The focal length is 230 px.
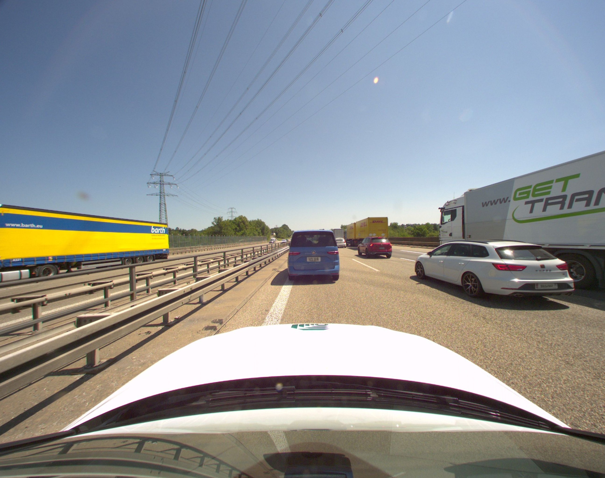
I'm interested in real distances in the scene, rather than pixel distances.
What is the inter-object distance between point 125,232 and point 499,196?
81.8ft

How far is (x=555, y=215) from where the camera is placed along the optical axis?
692 cm

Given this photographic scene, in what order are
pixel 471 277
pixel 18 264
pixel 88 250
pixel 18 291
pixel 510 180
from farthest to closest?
pixel 88 250 → pixel 18 264 → pixel 18 291 → pixel 510 180 → pixel 471 277

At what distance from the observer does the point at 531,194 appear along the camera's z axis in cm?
765

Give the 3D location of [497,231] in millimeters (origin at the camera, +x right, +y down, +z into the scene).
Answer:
(7528, -230, 8930)

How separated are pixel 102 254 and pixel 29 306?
639 inches

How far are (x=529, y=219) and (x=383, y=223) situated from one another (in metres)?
20.8

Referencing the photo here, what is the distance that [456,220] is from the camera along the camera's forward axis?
1145 centimetres

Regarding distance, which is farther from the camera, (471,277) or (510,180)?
(510,180)

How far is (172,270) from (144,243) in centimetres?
1719

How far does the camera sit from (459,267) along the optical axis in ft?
20.2

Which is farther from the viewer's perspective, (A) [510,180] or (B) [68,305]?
(A) [510,180]

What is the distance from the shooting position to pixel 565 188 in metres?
6.58

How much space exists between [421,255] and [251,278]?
647 cm

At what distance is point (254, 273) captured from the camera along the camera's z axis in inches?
385

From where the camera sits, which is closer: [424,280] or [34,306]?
[34,306]

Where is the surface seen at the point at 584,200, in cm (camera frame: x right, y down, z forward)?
(760, -100, 619)

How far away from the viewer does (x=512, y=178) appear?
8.29m

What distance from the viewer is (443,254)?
700cm

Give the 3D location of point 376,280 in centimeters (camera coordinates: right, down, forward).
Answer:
(251, 151, 817)

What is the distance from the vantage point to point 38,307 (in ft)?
13.8

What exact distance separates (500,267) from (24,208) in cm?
2175

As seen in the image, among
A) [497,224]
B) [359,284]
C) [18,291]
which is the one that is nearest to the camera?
[359,284]
